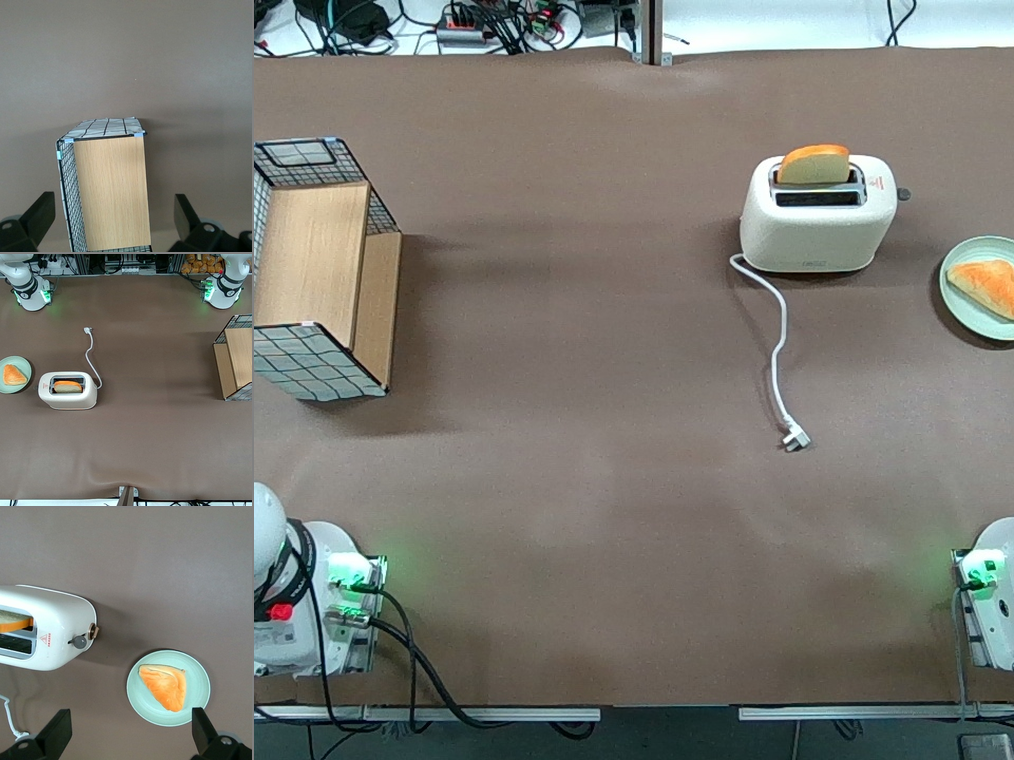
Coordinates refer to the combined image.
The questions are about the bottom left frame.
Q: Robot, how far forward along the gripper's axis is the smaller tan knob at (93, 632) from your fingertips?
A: 301 millimeters
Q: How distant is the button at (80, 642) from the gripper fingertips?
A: 228 millimeters
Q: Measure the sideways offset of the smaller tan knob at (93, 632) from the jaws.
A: 107 millimeters to the left
